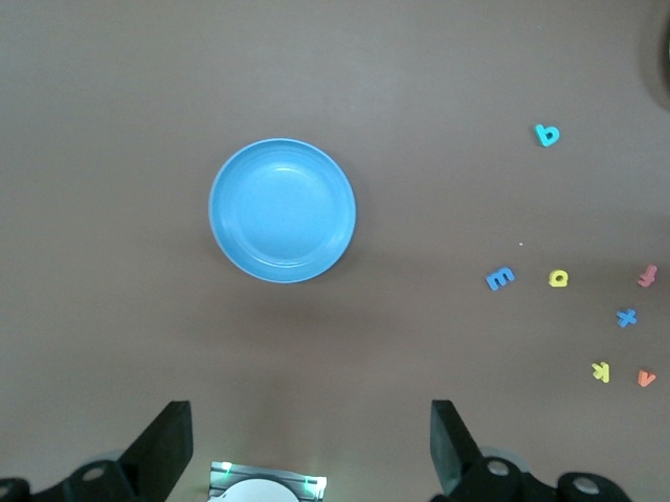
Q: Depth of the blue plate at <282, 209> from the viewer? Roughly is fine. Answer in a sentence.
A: The camera sees the blue plate at <282, 209> at a depth of 57 cm.
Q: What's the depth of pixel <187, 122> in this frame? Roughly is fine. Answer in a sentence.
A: Seen from the camera, pixel <187, 122> lies at a depth of 54 cm.
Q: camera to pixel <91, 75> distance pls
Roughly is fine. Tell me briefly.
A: The photo places pixel <91, 75> at a depth of 53 cm.
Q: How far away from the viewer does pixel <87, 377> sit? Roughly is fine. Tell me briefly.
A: The photo places pixel <87, 377> at a depth of 63 cm.
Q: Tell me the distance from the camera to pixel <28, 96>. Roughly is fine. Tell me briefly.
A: Pixel <28, 96> is at a depth of 53 cm.
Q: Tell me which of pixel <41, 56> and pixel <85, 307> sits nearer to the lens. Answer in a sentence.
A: Measured from the camera, the closer of pixel <41, 56> and pixel <85, 307> is pixel <41, 56>.
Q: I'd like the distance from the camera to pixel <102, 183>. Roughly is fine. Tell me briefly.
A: Looking through the camera, pixel <102, 183> is about 56 cm away.
